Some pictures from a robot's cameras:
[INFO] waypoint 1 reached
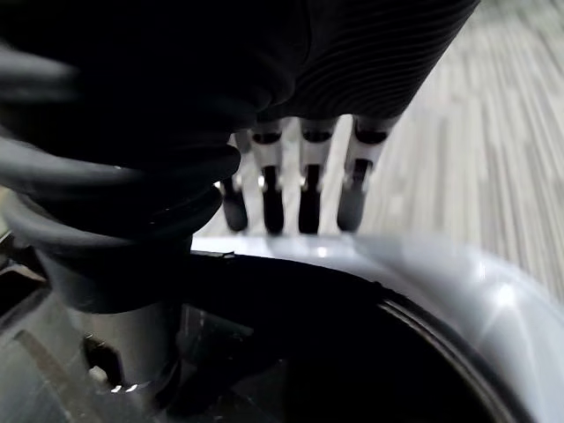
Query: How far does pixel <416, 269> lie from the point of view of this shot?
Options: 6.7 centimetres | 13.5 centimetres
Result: 13.5 centimetres
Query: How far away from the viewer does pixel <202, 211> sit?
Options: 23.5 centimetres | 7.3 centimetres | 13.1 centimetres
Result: 7.3 centimetres
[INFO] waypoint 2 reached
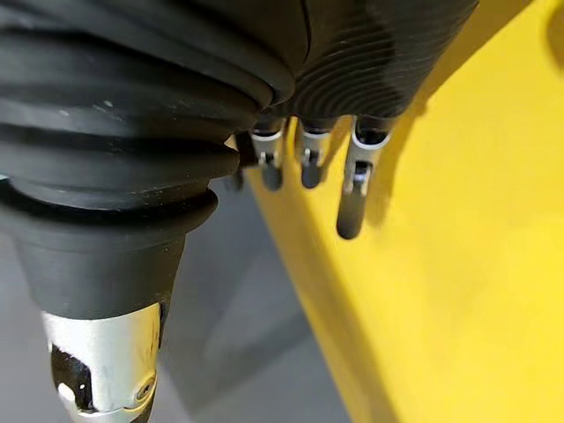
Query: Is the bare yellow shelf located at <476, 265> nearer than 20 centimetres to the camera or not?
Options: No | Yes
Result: Yes
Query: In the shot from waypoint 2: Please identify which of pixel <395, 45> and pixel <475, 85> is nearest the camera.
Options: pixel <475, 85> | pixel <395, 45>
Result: pixel <395, 45>
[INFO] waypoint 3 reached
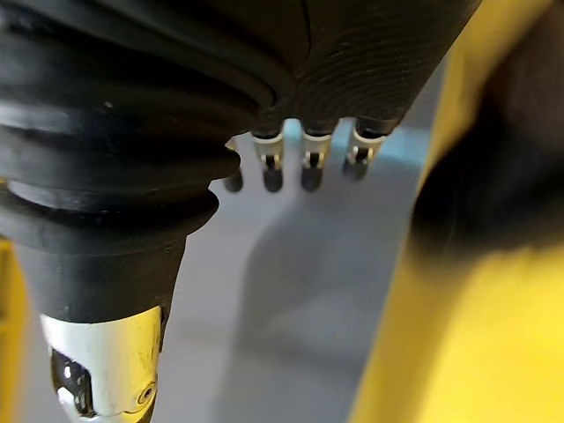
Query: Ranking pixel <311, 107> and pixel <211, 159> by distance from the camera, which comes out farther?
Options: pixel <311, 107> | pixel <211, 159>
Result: pixel <311, 107>
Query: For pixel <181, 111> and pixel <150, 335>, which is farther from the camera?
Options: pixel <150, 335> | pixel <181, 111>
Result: pixel <150, 335>
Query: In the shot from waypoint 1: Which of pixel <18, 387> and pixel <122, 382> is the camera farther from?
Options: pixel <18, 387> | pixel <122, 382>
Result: pixel <18, 387>
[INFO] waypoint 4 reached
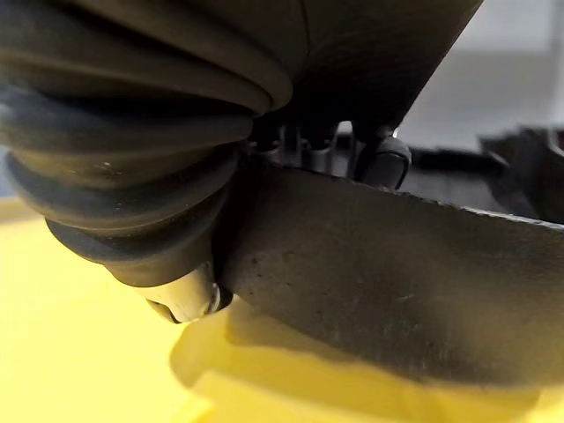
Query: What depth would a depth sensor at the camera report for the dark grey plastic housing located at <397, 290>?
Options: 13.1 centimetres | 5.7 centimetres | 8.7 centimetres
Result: 8.7 centimetres
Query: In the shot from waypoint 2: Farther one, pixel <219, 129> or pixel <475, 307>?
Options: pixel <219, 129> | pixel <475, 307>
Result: pixel <475, 307>
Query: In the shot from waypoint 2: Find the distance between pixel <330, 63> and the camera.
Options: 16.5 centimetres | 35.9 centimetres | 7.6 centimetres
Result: 7.6 centimetres
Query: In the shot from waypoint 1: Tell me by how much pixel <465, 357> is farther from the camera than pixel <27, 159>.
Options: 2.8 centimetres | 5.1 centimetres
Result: 5.1 centimetres
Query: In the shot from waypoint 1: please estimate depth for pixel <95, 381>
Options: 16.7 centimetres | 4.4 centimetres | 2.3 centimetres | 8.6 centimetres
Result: 8.6 centimetres
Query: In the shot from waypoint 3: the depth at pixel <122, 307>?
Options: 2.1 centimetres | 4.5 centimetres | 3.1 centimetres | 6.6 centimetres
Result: 6.6 centimetres
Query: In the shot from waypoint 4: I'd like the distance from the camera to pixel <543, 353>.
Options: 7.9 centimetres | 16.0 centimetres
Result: 7.9 centimetres
